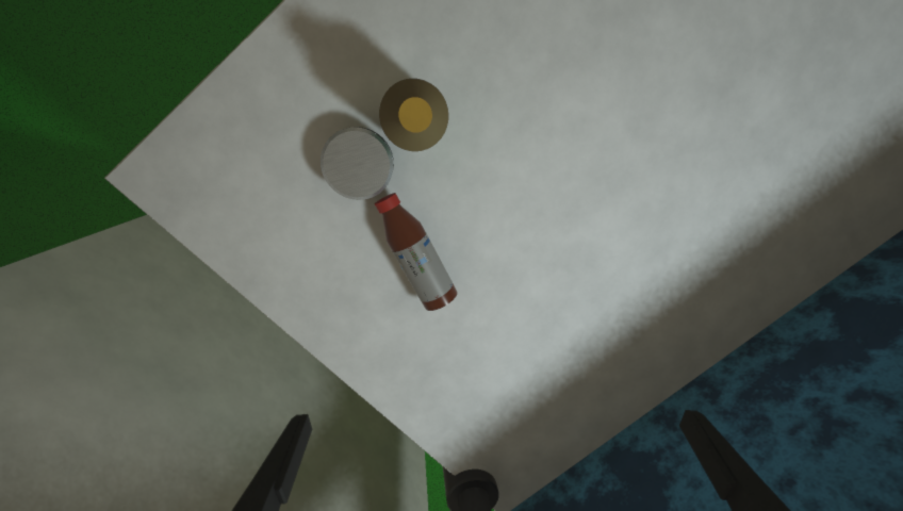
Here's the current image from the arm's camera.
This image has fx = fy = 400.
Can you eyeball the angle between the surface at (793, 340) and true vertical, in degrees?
0
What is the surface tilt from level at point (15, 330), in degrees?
90
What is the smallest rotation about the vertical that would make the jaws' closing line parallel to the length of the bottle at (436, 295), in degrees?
65
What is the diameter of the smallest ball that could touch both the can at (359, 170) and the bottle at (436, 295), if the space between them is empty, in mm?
9
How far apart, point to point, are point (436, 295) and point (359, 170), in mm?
182
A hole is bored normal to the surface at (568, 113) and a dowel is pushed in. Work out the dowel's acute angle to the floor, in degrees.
90
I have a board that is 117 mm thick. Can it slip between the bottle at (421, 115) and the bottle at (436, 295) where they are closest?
No.
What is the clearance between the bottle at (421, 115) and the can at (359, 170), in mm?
9
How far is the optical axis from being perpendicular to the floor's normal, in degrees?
71
